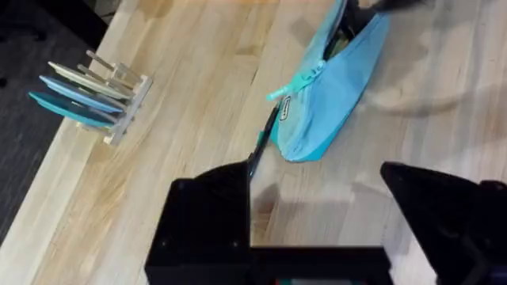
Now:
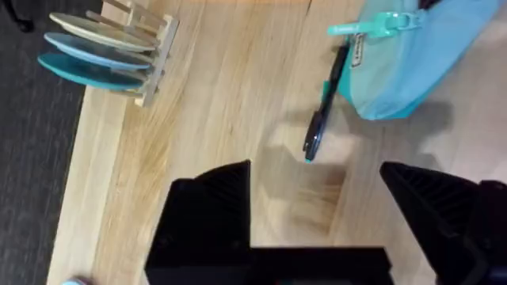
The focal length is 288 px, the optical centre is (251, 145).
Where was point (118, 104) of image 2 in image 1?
[87, 142]
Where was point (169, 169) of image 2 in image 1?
[124, 199]
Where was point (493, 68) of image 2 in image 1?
[374, 129]
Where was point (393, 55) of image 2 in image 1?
[299, 109]
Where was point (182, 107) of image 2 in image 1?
[145, 147]
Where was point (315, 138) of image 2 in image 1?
[250, 173]
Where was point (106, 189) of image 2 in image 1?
[58, 219]
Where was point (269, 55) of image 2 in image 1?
[221, 110]
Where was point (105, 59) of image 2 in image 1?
[88, 98]
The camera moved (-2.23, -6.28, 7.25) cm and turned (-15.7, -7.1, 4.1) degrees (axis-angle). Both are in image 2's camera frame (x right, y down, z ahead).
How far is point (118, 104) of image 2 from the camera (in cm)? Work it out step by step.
In image 1: (87, 142)
Lens distortion: small
Without the rotation = (87, 142) rotated by (15.7, 7.1, -4.1) degrees = (124, 74)
Shift in y = 74 - 104 = -30 px
Pixels from centre = 74 - 145 = -71 px
Depth = (focal length * move down - pixels from centre * move ahead) / shift = (288 * (-6.28) - (-71) * 7.25) / (-30) = (-1808.64 - (-514.75)) / (-30) = -1293.89 / (-30) = 43.1 cm
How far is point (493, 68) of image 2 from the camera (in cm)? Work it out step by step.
In image 1: (374, 129)
Lens distortion: small
Without the rotation = (374, 129) rotated by (15.7, 7.1, -4.1) degrees = (424, 31)
Shift in x = 424 - 493 = -69 px
Pixels from centre = 424 - 251 = 173 px
Depth = (focal length * move right - pixels from centre * move ahead) / shift = (288 * (-2.23) - 173 * 7.25) / (-69) = (-642.24 - 1254.25) / (-69) = -1896.49 / (-69) = 27.5 cm
